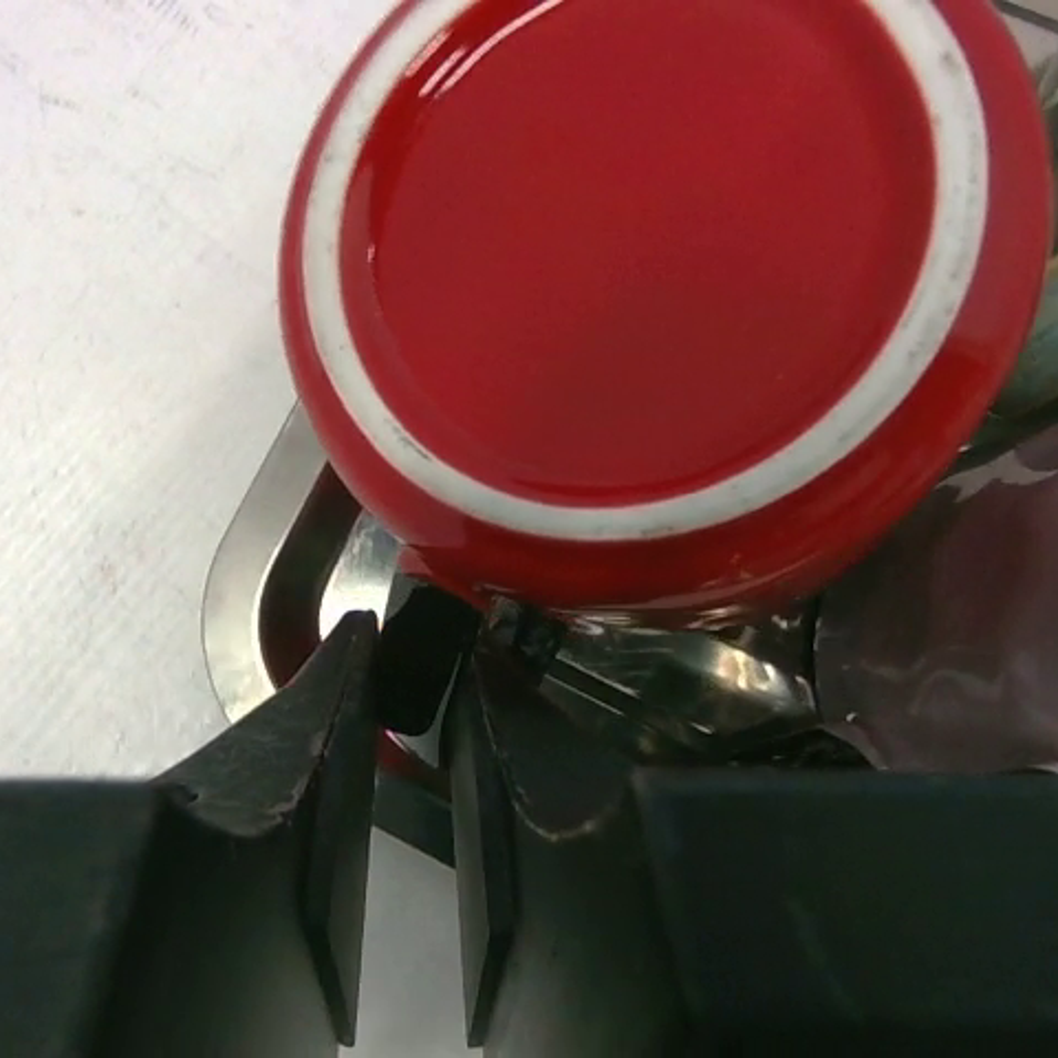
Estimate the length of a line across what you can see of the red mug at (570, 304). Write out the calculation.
Physical span ≈ 8.8 cm
Edges: (278, 304), (1039, 304)
Span in pixels = 1039 - 278 = 761 px
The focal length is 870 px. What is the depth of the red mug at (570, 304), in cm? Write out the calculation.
Depth = focal length × physical span / span in pixels = 870 × 8.8 / 761 = 10.1 cm
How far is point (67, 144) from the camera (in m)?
0.198
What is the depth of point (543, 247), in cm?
10.2
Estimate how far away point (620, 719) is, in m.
0.171
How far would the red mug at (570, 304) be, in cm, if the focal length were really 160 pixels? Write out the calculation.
Depth = focal length × physical span / span in pixels = 160 × 8.8 / 761 = 1.9 cm
